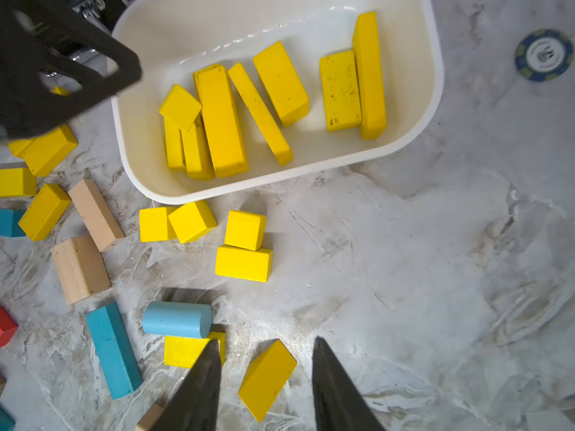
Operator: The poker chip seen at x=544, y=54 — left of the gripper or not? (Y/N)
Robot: N
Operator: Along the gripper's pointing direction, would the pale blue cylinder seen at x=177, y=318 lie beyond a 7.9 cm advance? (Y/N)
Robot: Y
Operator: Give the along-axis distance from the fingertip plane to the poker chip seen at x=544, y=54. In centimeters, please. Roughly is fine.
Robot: About 18 cm, forward only.
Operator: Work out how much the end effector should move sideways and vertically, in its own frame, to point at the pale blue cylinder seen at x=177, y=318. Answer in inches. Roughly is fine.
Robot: Move 3 in to the left and 4 in down.
